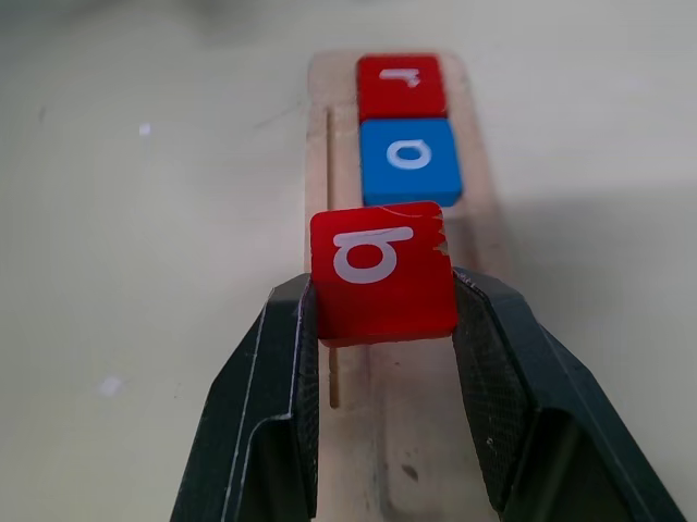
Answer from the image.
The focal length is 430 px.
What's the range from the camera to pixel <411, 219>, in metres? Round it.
Roughly 0.10 metres.

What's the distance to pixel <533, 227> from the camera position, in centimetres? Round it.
14 centimetres from the camera.

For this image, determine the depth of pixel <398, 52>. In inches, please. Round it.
Depth: 7 inches.

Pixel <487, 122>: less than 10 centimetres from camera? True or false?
false

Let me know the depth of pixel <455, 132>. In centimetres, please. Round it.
About 15 centimetres.

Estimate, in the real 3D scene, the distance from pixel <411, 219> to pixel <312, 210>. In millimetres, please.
Roughly 49 millimetres.

